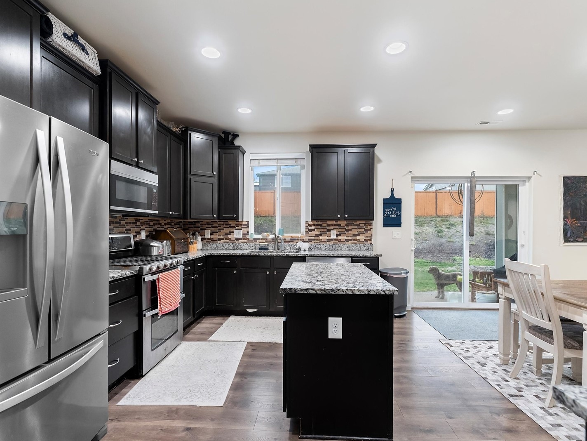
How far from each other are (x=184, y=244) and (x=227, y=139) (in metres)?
1.77

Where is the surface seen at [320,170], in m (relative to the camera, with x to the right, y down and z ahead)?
(0.40, -0.73, 4.31)

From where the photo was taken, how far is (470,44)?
7.61ft

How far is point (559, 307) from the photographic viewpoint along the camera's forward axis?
2017mm

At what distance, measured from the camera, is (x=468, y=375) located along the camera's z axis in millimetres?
2370

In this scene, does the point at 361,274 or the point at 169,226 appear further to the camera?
the point at 169,226

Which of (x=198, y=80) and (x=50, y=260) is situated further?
(x=198, y=80)

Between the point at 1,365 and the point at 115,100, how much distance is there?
83.4 inches

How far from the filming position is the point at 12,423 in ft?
3.73

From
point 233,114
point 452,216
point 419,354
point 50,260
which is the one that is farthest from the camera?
point 452,216

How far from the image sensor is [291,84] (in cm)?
302

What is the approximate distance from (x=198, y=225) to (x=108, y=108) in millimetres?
2495

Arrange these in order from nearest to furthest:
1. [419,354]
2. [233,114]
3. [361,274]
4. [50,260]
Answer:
[50,260] < [361,274] < [419,354] < [233,114]

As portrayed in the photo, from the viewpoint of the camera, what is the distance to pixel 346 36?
7.32 ft

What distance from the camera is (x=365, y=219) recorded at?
430 cm

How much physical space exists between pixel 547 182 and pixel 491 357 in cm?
320

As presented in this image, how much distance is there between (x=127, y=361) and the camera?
87.5 inches

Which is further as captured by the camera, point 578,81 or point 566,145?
point 566,145

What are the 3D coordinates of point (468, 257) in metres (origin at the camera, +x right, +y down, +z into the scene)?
(2.80, 0.59, 4.52)

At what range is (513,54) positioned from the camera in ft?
8.03

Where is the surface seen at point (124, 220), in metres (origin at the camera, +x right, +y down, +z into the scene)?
(-1.96, 0.00, 3.33)

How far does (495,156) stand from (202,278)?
4.76m

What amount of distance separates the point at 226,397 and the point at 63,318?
123cm
